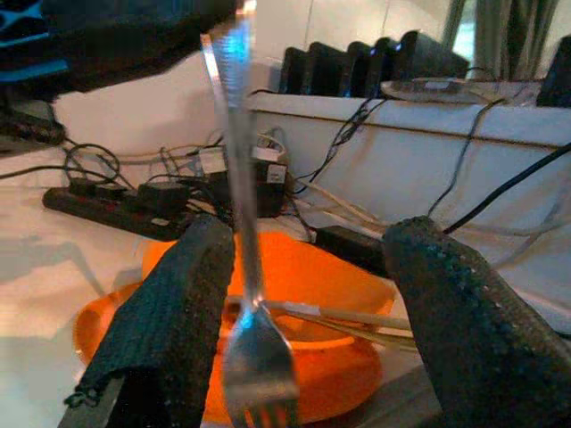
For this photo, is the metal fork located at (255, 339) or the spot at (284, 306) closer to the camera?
The metal fork located at (255, 339)
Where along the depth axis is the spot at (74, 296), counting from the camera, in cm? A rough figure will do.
31 cm
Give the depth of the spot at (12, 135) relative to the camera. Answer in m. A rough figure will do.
0.12 m
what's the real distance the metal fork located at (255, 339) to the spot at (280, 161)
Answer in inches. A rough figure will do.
22 in
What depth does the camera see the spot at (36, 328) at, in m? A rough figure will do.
0.26 m
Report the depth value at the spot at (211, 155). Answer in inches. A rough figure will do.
26 in
